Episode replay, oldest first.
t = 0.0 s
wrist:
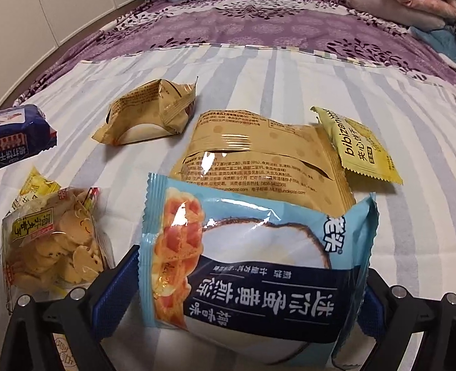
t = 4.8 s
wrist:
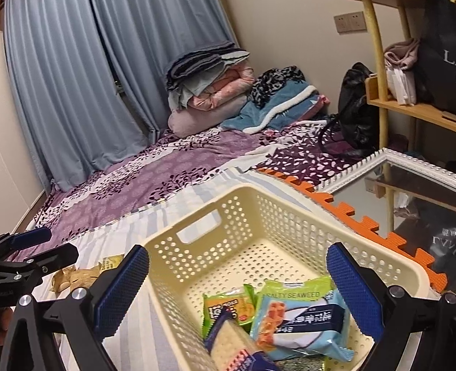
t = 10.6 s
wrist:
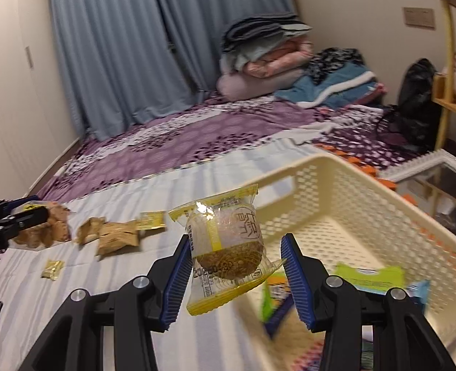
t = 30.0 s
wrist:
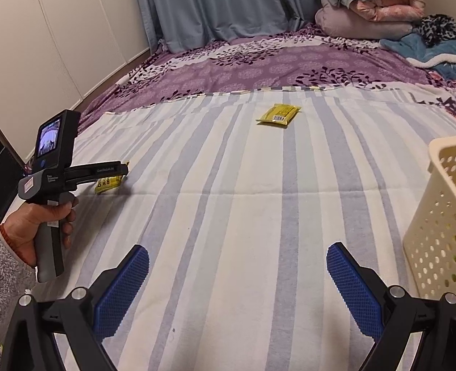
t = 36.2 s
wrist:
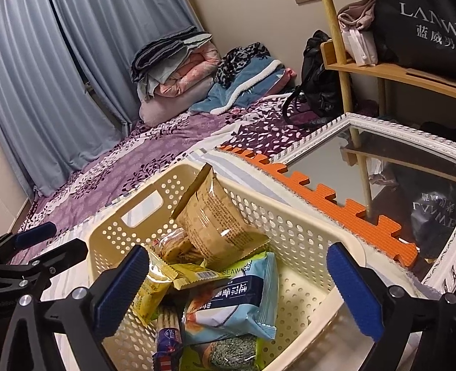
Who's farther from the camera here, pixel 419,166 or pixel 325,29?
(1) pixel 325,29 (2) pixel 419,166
1

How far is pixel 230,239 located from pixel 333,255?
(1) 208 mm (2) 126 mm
2

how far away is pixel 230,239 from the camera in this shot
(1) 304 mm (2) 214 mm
2

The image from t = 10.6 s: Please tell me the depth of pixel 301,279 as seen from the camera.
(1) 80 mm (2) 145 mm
1

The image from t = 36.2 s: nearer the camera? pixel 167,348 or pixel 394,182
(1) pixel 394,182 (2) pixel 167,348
2

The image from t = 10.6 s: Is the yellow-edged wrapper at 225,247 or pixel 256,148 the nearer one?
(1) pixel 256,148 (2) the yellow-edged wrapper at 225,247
2

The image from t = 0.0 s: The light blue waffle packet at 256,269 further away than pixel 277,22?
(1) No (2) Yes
1

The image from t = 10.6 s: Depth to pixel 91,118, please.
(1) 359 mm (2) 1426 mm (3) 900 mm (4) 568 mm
2

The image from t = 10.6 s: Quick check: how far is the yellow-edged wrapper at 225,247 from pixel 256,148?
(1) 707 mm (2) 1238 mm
1

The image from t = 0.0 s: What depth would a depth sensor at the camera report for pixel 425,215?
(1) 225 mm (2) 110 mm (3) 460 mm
2

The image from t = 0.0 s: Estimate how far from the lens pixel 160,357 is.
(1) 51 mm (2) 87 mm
2

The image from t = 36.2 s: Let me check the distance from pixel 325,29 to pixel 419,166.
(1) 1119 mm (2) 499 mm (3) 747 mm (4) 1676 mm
3

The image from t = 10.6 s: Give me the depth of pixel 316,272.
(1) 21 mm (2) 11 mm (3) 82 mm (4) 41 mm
3

